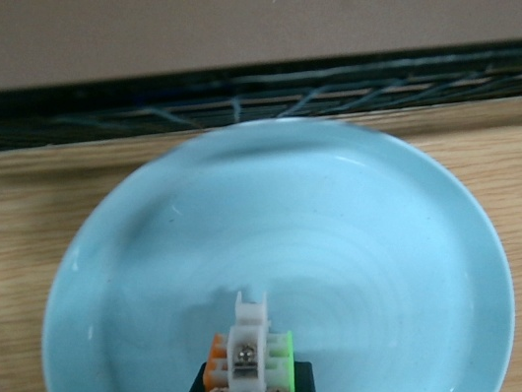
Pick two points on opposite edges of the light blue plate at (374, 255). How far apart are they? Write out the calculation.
Physical size ~ 17.4 cm
Opposite edges: (60, 267), (512, 292)
Apparent size = sqrt((512 - 60)**2 + (292 - 267)**2) = 453 px
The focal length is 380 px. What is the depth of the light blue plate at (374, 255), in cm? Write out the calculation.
Distance = focal length * physical size / apparent size = 380 * 17.4 / 453 = 14.6 cm
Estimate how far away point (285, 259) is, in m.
0.158
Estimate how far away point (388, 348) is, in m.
0.175
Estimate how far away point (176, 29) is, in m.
0.273
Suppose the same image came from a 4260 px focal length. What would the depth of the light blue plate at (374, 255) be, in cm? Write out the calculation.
Distance = focal length * physical size / apparent size = 4260 * 17.4 / 453 = 163.6 cm
